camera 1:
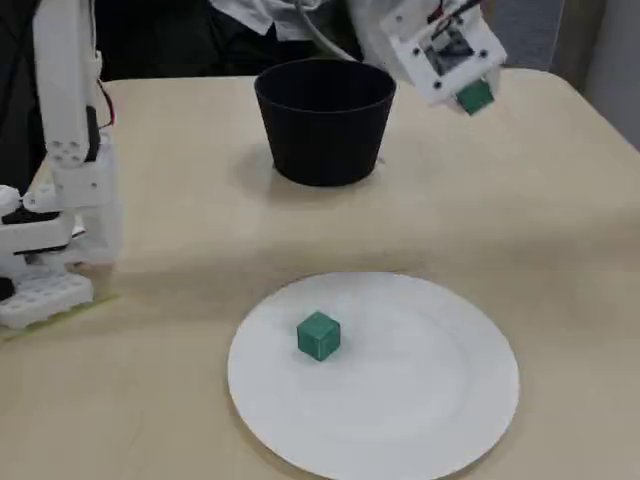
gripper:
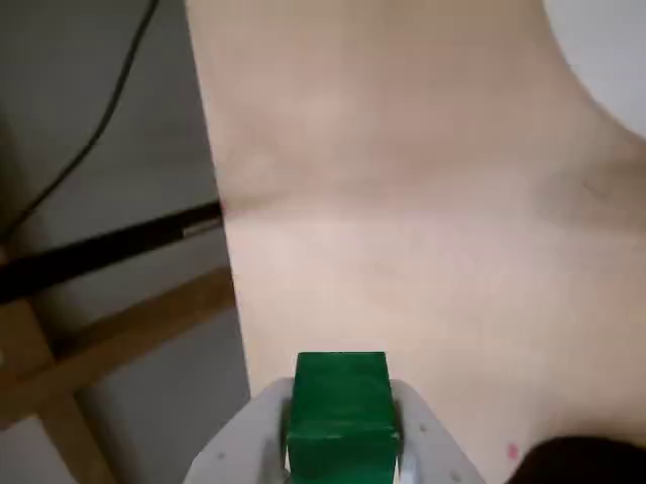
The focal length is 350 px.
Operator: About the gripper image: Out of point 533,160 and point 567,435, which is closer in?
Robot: point 533,160
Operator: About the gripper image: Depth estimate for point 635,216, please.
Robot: 15.7 cm
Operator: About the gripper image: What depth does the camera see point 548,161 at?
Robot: 17.2 cm
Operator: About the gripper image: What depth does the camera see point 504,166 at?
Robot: 18.5 cm
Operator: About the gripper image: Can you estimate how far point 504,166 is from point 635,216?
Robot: 6.1 cm
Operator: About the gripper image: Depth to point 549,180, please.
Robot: 17.4 cm
